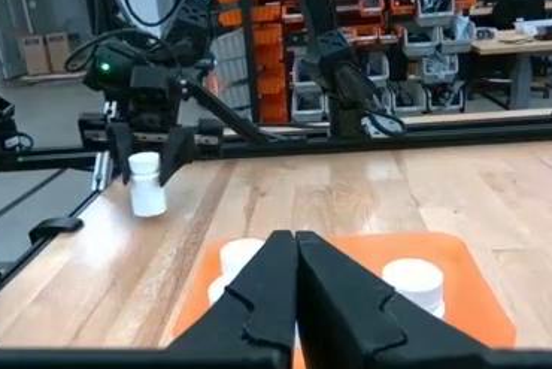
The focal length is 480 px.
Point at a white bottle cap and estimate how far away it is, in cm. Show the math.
Position in the image: (415, 277)
Endpoints: (387, 263), (442, 294)
Size in pixels = √((442 − 387)² + (294 − 263)²) = 63 px
Actual size ≈ 3.9 cm
Distance = focal length × actual size / size in pixels = 480 × 3.9 / 63 = 29.7 cm
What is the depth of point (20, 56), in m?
4.728
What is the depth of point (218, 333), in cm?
6.1
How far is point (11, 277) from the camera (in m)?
0.493
